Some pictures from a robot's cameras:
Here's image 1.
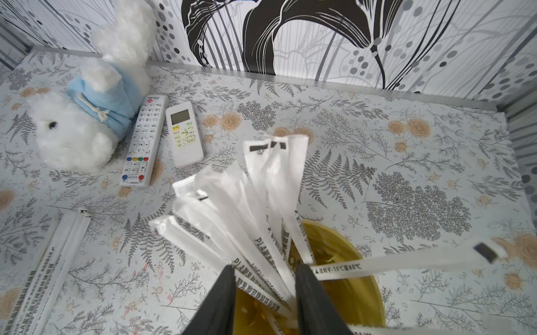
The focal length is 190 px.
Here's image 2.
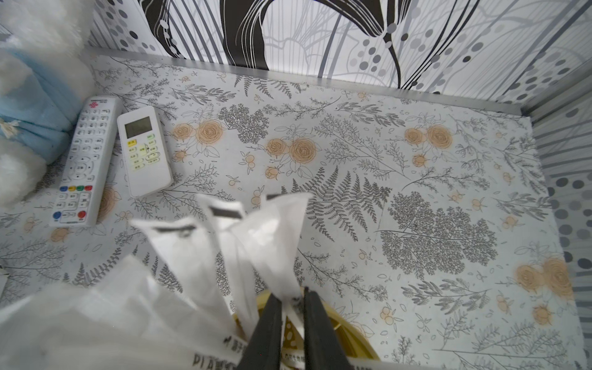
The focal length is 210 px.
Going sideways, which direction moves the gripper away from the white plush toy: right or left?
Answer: right
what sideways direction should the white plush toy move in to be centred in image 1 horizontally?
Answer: right
